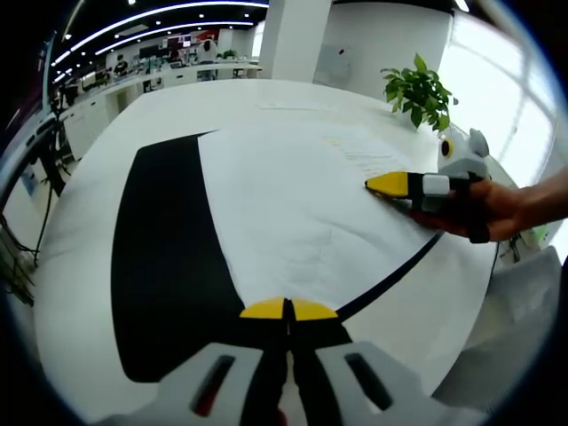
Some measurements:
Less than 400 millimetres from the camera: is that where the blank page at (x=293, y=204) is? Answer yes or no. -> Yes
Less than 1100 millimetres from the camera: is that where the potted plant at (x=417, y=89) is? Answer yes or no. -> Yes
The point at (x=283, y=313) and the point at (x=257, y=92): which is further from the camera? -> point at (x=257, y=92)
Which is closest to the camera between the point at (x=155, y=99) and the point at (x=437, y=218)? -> point at (x=437, y=218)
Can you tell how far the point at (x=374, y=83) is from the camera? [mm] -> 2056
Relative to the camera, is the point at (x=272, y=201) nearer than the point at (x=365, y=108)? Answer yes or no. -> Yes
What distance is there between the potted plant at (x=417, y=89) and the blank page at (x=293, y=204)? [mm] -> 868
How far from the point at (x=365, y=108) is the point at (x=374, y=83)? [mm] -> 2220
